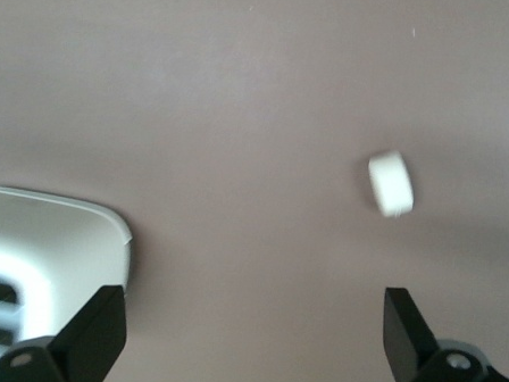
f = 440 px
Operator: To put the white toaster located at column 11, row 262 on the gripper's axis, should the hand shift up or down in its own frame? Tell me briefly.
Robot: Go down.
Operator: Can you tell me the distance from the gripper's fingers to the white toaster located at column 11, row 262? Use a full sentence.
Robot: Distance from the claw tips to the white toaster located at column 11, row 262 is estimated at 32.1 centimetres.
